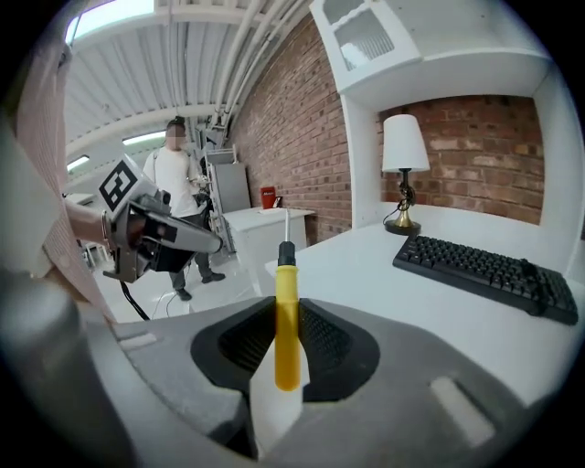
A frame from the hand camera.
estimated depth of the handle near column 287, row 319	10.2 cm.
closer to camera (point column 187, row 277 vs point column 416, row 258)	Point column 416, row 258.
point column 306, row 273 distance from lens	27.7 cm.
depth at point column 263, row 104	131.2 cm.
